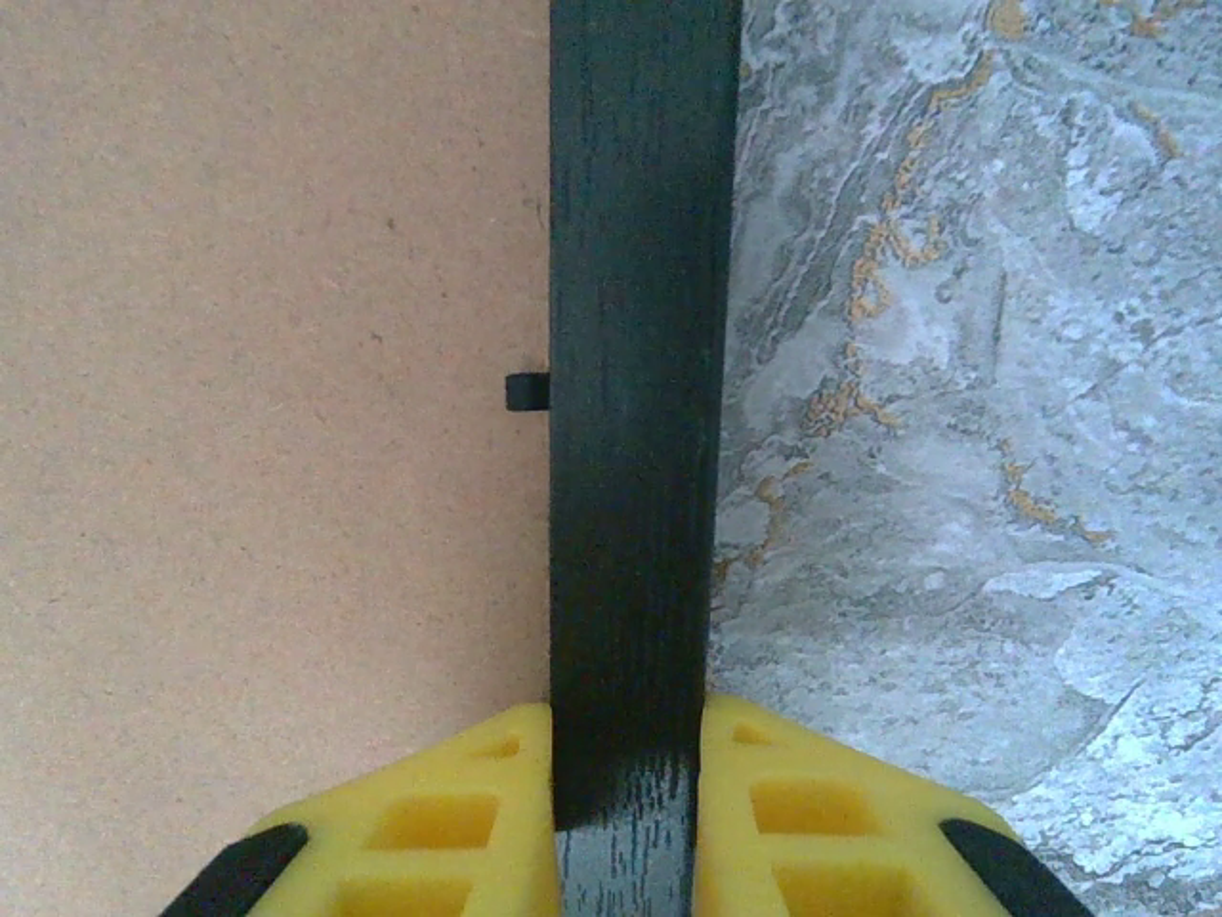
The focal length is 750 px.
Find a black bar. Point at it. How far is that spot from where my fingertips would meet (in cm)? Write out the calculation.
Where the fingertips would meet: at (622, 741), depth ≈ 9.3 cm
Black bar: at (642, 67), depth ≈ 7.1 cm
Ahead = object depth - fingertip depth = 7.1 - 9.3 = -2.2 cm
Right of the fingertips ≈ 0.2 cm
Down from the fingertips ≈ -7.3 cm
Straight-line distance = sqrt(ahead^2 + right^2 + down^2) = sqrt((-2.2)^2 + 0.2^2 + (-7.3)^2) = 7.6 cm
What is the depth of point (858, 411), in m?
0.100
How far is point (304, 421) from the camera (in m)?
0.111
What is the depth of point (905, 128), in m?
0.091
